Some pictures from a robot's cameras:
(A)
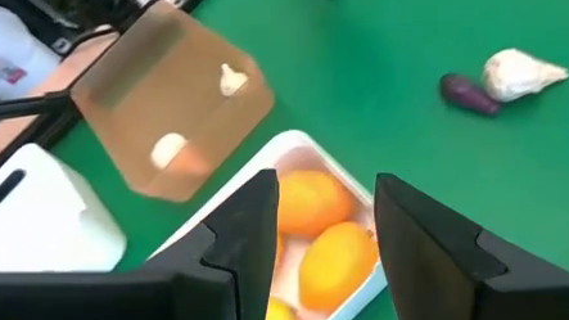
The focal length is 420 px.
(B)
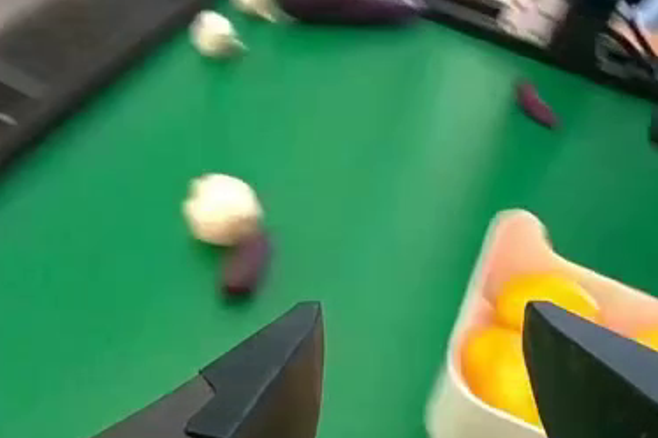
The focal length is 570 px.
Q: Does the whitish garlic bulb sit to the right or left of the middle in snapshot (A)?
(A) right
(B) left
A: (A)
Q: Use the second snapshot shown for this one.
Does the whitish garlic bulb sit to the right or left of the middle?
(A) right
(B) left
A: (B)
